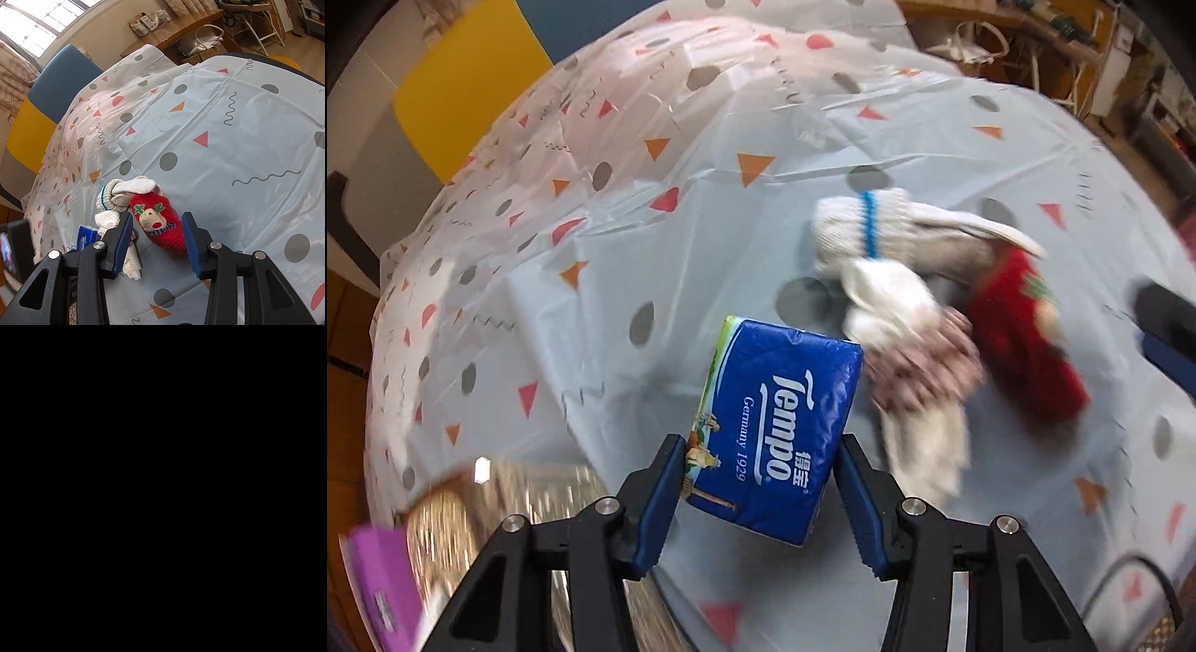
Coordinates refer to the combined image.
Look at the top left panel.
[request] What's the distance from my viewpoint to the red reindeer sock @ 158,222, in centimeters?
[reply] Approx. 16.6 centimeters
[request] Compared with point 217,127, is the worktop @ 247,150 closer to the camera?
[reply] Yes
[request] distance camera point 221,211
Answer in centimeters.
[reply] Approx. 16.6 centimeters
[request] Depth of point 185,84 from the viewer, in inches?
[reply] Approx. 12.0 inches
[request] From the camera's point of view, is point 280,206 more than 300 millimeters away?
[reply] No
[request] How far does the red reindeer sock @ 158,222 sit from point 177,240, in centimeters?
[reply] Approx. 3.1 centimeters
